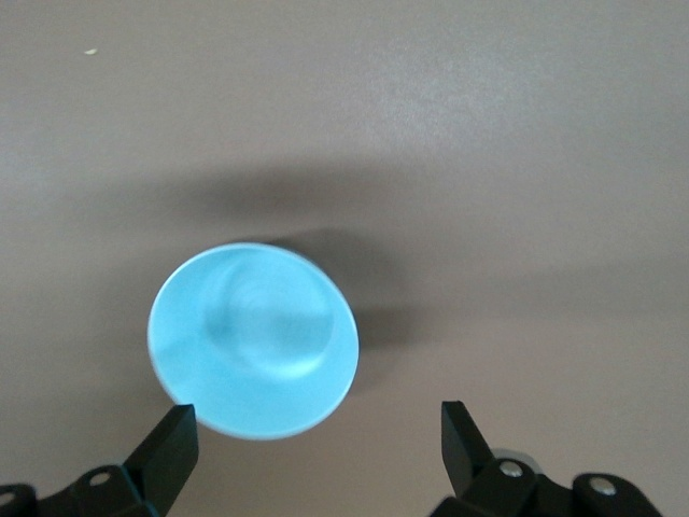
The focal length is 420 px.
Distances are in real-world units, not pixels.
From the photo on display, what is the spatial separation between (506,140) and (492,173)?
0.020m

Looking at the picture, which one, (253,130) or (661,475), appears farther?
(661,475)

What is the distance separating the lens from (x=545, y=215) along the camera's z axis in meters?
0.253

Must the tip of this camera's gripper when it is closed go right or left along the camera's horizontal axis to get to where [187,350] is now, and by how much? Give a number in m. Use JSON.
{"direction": "left", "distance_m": 0.092}

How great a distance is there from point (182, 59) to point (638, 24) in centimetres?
25.4

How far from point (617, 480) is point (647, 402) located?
24.0 centimetres

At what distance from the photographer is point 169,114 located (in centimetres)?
24.7

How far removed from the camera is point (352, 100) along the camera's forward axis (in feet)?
0.789

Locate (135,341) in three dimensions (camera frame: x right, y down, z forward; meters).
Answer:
(-0.148, 0.057, 0.289)

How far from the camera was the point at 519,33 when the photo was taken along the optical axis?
0.227m

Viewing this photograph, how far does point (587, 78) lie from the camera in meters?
0.231

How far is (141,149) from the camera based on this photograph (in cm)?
25.3

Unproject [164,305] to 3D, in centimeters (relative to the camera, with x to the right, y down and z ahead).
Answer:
(-10.8, 2.7, 24.4)

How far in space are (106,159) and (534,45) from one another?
26.1 centimetres

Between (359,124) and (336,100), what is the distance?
1.9 centimetres

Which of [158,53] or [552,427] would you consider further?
[552,427]

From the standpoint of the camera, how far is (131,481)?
10.7 centimetres

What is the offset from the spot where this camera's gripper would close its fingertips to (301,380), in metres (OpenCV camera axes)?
(-0.020, 0.022, 0.119)

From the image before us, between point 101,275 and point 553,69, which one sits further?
point 101,275

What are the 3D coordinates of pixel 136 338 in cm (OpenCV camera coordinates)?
(-14.7, 5.5, 28.9)

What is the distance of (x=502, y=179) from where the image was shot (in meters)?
0.249

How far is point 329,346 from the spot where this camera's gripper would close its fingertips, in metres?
0.116

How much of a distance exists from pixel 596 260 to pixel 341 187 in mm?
165

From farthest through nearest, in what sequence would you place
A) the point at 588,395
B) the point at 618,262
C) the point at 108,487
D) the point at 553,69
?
the point at 588,395
the point at 618,262
the point at 553,69
the point at 108,487

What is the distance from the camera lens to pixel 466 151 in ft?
0.804

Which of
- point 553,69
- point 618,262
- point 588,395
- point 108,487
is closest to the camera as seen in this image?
point 108,487

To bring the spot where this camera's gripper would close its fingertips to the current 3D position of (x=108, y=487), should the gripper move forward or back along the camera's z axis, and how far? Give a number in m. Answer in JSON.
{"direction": "back", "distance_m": 0.063}
